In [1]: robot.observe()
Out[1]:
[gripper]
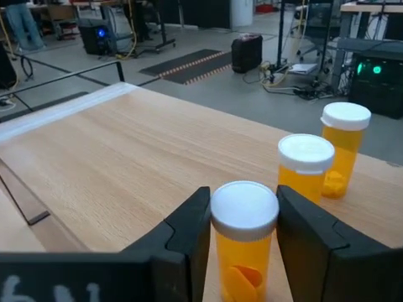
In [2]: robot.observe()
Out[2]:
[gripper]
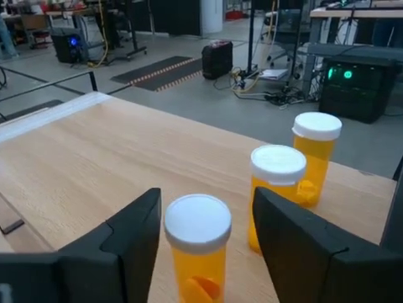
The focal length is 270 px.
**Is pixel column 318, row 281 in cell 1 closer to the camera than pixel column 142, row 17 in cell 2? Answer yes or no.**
yes

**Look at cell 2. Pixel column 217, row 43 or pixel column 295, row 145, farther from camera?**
pixel column 217, row 43

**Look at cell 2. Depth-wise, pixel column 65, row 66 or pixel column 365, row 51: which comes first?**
pixel column 365, row 51

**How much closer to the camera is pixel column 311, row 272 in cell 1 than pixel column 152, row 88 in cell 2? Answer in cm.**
312.9 cm

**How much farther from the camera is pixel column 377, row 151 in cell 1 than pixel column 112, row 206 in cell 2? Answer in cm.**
168.7 cm

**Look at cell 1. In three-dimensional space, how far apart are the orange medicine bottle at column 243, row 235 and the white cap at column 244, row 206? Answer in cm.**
1.0 cm

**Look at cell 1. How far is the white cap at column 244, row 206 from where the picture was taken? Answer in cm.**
9.4 cm

